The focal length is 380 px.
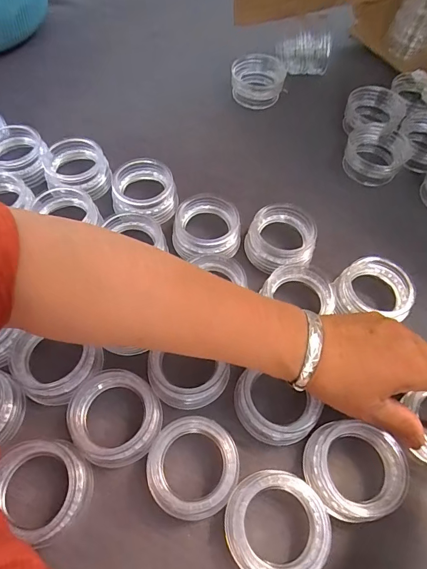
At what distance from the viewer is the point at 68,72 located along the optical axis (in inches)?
25.01

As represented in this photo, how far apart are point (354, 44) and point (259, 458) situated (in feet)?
2.02

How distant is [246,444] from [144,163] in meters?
0.28

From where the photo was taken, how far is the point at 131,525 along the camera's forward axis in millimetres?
268

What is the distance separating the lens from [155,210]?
0.38m

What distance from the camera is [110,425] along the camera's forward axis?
11.80 inches

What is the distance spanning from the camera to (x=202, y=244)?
35.9 centimetres

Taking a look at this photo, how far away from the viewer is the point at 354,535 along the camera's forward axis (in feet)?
0.89

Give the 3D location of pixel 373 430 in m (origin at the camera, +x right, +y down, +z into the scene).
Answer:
(0.118, 0.108, 0.282)

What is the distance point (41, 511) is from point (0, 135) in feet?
1.22

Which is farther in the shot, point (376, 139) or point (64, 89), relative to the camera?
point (64, 89)

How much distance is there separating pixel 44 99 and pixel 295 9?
17.11 inches

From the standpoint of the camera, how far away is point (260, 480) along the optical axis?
0.27m

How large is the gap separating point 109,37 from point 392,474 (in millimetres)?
685

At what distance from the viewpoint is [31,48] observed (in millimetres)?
549

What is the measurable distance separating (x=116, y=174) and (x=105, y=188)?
0.03 metres

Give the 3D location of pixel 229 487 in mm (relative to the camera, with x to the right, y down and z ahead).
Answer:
(11, 141, 264)

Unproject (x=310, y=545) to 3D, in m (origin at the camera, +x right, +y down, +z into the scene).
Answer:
(0.064, 0.173, 0.253)

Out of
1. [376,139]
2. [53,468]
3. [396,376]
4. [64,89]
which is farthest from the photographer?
[64,89]

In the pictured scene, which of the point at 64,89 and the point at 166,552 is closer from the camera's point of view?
the point at 166,552

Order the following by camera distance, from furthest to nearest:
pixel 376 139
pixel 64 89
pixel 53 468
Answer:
pixel 64 89 > pixel 376 139 > pixel 53 468

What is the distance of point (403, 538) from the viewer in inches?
10.69
